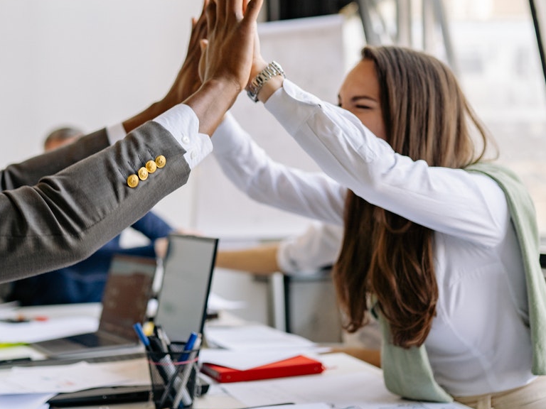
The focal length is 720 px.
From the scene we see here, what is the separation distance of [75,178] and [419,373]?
2.38 ft

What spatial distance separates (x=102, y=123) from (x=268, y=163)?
8.90 feet

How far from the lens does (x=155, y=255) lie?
308 cm

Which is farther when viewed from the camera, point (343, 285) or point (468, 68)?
point (468, 68)

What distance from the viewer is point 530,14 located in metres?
2.62

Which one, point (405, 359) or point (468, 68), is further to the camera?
point (468, 68)

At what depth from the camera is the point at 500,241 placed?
4.66 feet

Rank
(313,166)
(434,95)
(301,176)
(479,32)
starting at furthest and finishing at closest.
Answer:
1. (313,166)
2. (479,32)
3. (301,176)
4. (434,95)

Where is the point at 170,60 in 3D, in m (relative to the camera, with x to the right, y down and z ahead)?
(-0.63, -0.89, 4.40)

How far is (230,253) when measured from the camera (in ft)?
8.57

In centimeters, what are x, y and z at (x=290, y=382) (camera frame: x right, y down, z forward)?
(4, 36, 147)

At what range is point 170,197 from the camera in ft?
14.3

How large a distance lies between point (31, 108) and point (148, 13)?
92 centimetres

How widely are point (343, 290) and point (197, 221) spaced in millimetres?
2338

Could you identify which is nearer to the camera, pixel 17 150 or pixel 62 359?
pixel 62 359

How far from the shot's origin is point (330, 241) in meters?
2.22

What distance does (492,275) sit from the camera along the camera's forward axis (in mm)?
1444

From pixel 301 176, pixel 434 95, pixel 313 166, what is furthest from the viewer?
pixel 313 166

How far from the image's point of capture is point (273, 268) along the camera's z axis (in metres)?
2.47

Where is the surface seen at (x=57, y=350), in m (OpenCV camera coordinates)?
(-0.56, 0.38, 1.83)

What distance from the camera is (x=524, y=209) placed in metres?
1.42

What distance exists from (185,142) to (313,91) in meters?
2.67

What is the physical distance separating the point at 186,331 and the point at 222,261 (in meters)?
1.00
